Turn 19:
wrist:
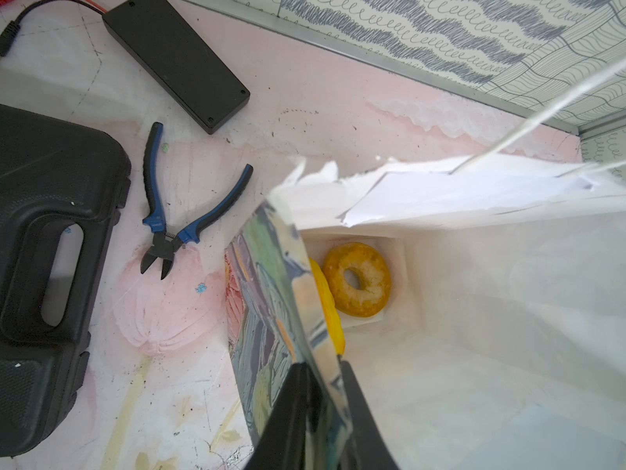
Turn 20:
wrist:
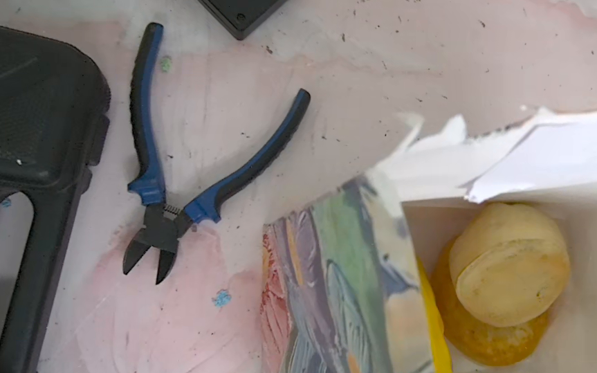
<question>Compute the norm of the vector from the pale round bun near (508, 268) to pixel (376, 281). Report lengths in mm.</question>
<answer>202</answer>
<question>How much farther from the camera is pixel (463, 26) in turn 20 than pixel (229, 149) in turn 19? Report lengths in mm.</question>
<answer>53</answer>
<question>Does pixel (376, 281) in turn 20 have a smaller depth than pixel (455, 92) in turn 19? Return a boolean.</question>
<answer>true</answer>
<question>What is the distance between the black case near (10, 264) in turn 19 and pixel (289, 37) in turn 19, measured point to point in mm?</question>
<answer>382</answer>
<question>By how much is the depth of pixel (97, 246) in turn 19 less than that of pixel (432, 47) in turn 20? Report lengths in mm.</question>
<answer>136</answer>
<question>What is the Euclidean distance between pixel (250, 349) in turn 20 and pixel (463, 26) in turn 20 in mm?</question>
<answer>286</answer>
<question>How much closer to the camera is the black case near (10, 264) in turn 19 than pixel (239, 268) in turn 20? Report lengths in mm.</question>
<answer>132</answer>
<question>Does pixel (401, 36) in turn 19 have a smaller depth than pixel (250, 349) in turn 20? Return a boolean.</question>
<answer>false</answer>
